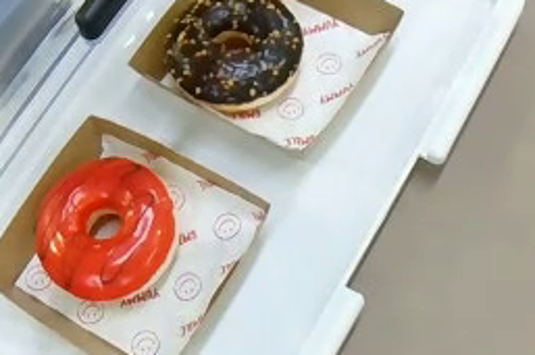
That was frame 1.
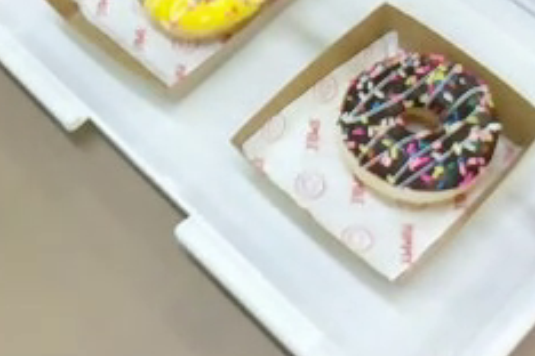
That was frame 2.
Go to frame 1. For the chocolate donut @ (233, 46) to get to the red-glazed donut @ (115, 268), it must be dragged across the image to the left.
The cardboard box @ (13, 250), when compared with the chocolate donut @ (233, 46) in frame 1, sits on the left.
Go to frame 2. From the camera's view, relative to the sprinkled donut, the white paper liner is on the left.
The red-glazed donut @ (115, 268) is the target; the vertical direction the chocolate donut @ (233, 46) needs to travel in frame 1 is down.
